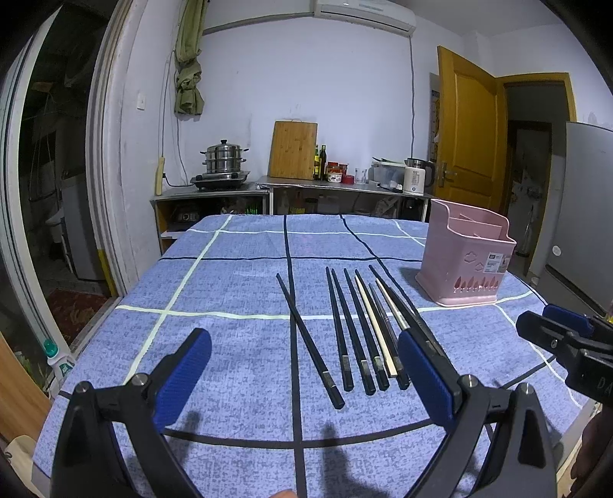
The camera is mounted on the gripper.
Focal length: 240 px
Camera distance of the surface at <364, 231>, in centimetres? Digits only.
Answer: 58.7
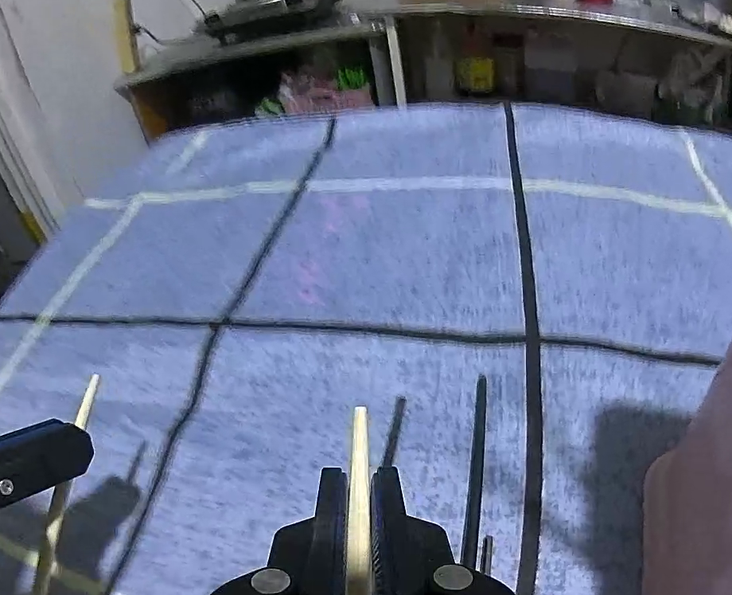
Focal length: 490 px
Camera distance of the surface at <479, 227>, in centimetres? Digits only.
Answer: 30.0
